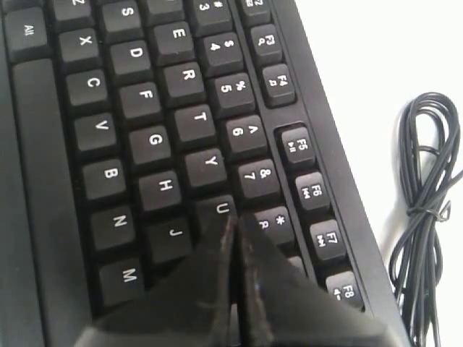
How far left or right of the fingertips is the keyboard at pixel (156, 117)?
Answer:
Left: 3.1 cm.
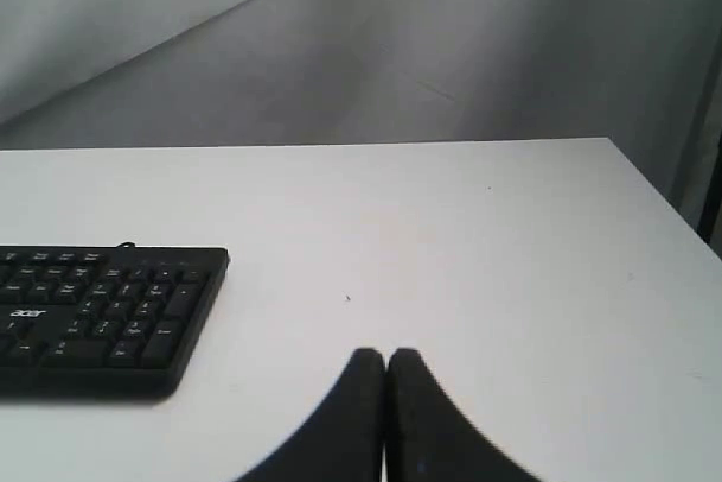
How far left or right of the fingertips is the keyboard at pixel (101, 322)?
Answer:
Left: 17.7 cm.
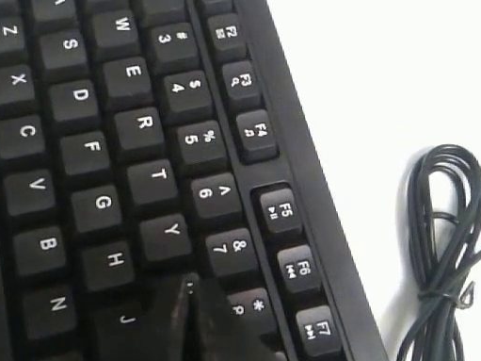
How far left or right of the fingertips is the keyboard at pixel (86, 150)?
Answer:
Left: 3.3 cm.
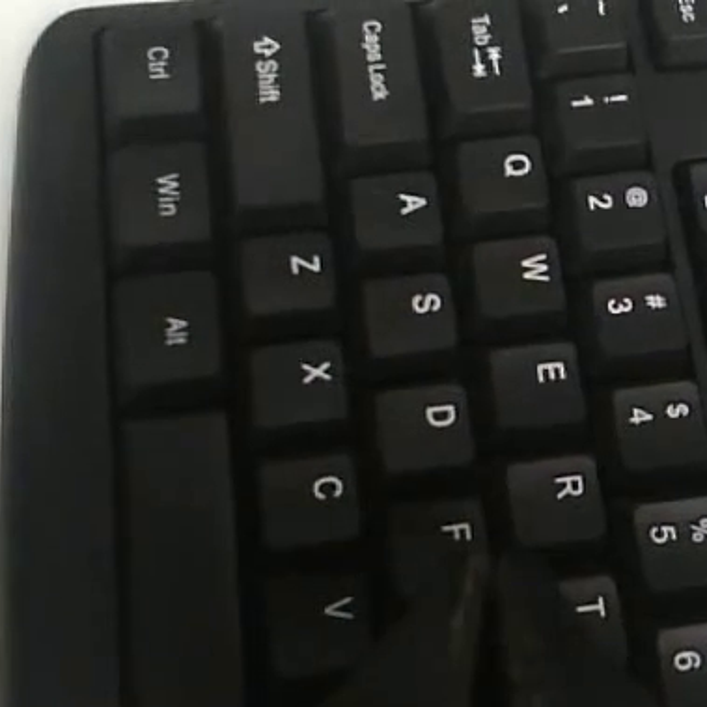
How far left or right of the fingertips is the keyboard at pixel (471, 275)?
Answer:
Left: 0.2 cm.
